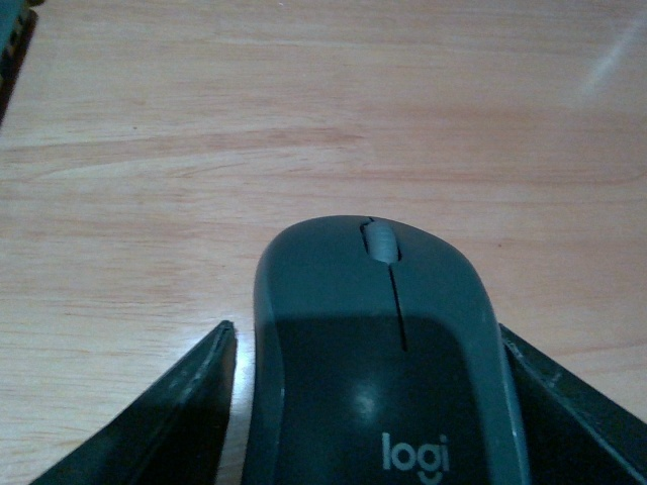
| distance, fingertips to the mouse at <379, 354> | 21 mm |
